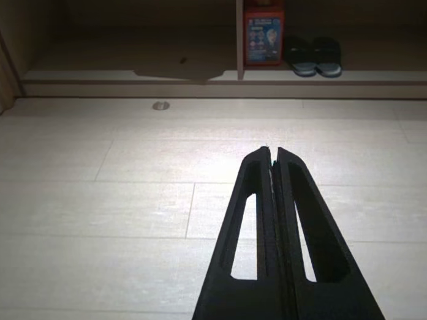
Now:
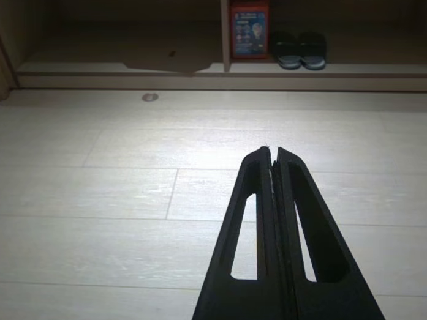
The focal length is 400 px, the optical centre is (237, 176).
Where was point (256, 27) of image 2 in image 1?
[271, 33]
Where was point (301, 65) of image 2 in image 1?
[316, 72]
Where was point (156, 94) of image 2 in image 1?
[167, 103]
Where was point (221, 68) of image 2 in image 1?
[234, 76]
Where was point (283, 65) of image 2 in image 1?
[298, 72]
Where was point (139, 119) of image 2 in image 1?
[151, 129]
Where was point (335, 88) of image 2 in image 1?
[352, 96]
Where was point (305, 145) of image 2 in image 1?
[325, 156]
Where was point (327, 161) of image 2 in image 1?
[349, 174]
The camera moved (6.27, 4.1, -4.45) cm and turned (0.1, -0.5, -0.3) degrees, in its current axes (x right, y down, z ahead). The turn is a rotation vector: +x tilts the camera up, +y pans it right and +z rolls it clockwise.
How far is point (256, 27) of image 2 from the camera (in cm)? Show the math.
In image 1: (271, 33)
Lens distortion: small
Corrected for the turn = (271, 33) rotated by (-0.1, 0.5, 0.3) degrees = (275, 34)
Disparity in x = 275 − 256 = 19 px
Pixels from centre = 275 − 237 = 38 px
Depth = (focal length × move right − pixels from centre × move ahead) / disparity = (400 × 6.27 − 38 × (-4.45)) / 19 = (2508 − (-169.1)) / 19 = 2677.1 / 19 = 140.9 cm
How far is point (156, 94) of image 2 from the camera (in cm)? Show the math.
In image 1: (167, 103)
Lens distortion: small
Corrected for the turn = (167, 103) rotated by (-0.1, 0.5, 0.3) degrees = (171, 103)
Disparity in x = 171 − 156 = 15 px
Pixels from centre = 171 − 237 = -66 px
Depth = (focal length × move right − pixels from centre × move ahead) / disparity = (400 × 6.27 − (-66) × (-4.45)) / 15 = (2508 − 293.7) / 15 = 2214.3 / 15 = 147.6 cm
